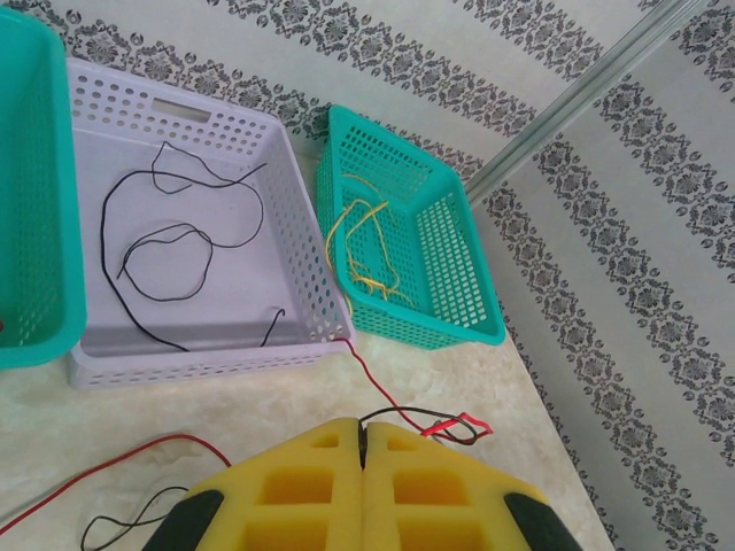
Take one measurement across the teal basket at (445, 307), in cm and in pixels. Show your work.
Actual size ≈ 35.9 cm
Edge pixels: (364, 119), (435, 348)
Size in pixels = √((435 - 364)² + (348 - 119)²) = 240 px
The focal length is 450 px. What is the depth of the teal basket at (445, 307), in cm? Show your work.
Distance = focal length · actual size / size in pixels = 450 · 35.9 / 240 = 67.3 cm
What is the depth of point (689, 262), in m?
0.661
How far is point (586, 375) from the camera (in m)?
0.768
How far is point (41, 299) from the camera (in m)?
0.330
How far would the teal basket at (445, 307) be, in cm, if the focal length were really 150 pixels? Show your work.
Distance = focal length · actual size / size in pixels = 150 · 35.9 / 240 = 22.4 cm
